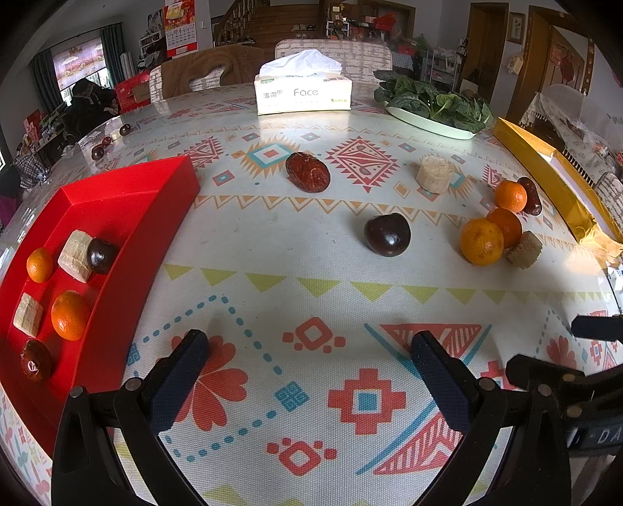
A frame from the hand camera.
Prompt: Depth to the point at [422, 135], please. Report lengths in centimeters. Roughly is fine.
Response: 27 centimeters

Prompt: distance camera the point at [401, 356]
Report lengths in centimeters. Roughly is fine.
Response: 11 centimeters

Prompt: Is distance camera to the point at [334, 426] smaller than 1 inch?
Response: no

